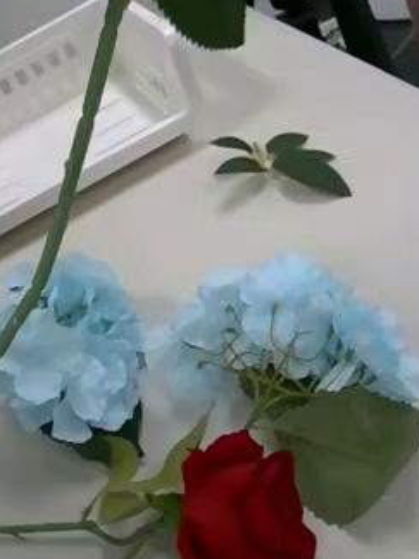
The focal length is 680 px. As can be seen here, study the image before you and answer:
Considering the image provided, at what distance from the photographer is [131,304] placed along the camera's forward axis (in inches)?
23.60

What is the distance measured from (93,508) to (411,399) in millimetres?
219

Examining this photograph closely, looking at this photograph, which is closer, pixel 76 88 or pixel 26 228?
pixel 26 228

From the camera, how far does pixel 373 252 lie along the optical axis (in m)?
0.556

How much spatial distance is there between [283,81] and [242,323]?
1.433 feet

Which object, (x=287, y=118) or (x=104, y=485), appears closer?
(x=104, y=485)

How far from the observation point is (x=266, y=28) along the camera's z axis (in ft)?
3.008

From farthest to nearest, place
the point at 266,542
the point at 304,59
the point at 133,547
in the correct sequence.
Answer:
the point at 304,59 > the point at 133,547 > the point at 266,542

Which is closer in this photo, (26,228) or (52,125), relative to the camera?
(26,228)

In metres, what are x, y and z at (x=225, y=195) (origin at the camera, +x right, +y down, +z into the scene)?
(0.014, -0.082, 0.675)

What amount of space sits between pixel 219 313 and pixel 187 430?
0.293ft

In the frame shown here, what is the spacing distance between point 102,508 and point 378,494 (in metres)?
0.165

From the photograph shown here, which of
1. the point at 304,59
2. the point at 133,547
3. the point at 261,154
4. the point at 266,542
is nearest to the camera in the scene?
the point at 266,542

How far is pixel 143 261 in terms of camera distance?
0.638m

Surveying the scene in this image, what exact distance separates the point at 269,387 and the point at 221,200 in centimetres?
27.0

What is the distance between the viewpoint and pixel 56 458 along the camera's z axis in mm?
499

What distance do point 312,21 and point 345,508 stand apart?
908mm

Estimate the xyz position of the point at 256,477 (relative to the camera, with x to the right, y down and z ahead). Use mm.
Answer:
(25, 108, 373)

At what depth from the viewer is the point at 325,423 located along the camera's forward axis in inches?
17.22

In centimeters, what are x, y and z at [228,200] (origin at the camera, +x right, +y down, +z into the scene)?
(1.7, -7.6, 66.5)

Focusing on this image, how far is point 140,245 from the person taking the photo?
0.659m

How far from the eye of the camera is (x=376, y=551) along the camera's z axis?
385 millimetres

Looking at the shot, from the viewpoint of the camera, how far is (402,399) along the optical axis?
43.0cm
